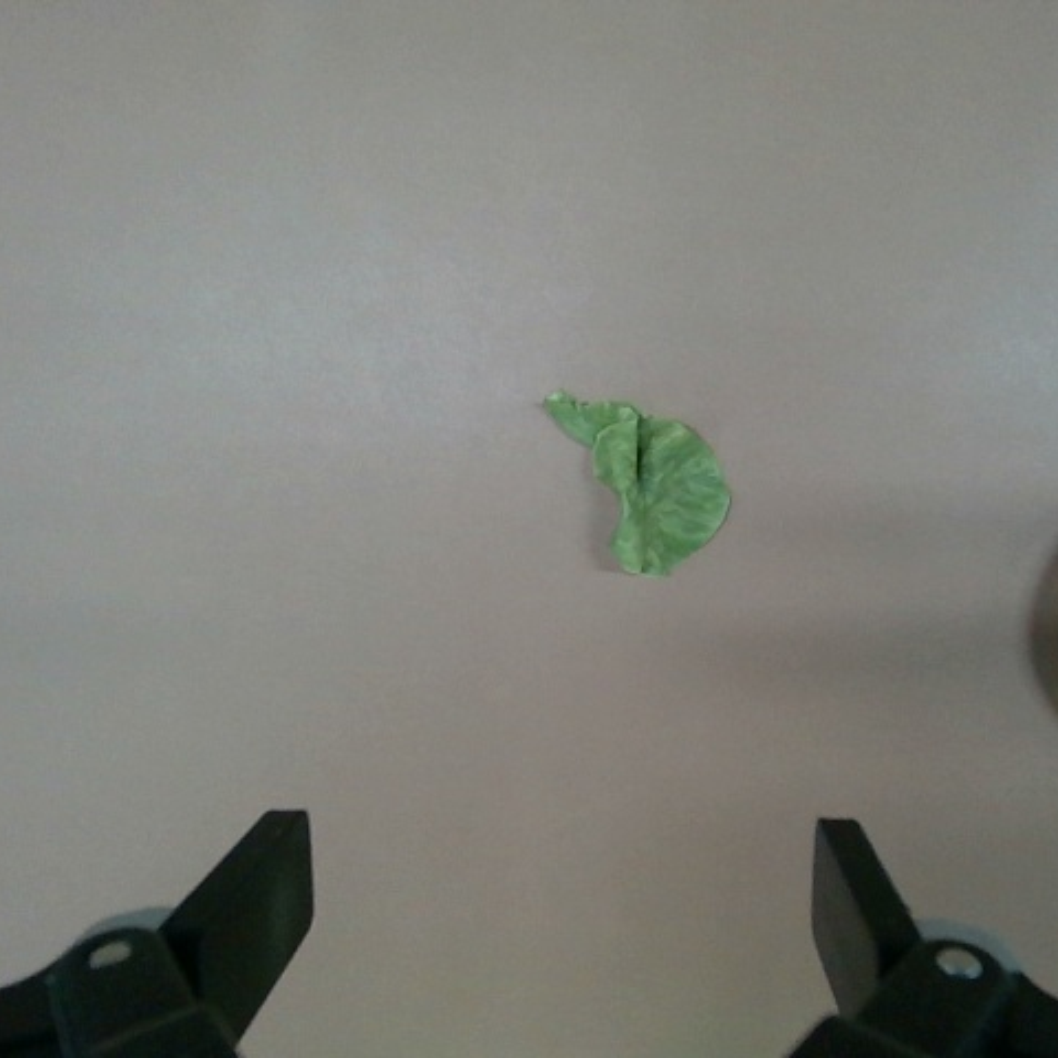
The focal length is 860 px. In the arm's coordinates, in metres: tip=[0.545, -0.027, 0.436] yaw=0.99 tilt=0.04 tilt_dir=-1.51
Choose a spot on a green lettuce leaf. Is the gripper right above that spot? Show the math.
Green lettuce leaf: pixel (657, 463)
Going straight down, the gripper lands at: (621, 560)
Offset right in the image ≈ 0.027 m
Offset up in the image ≈ 0.065 m
Image right, in the arm's axes = (cos(yaw), sin(yaw)) = (cos(0.99), sin(0.99)) = (0.549, 0.836)
Image up, in the arm's axes = (-sin(yaw), cos(yaw)) = (-0.836, 0.549)
Move = offset right * image right + offset up * image up = 0.027 * (0.549, 0.836) + 0.065 * (-0.836, 0.549) = (-0.040, 0.058) m
New position = tip + move = (0.545, -0.027) + (-0.040, 0.058) = (0.505, 0.031) m
Distance to move = sqrt((-0.040)^2 + 0.058^2) = 0.070 m
Lined up (within 0.02 m)? 0.070 >= 0.02, so no
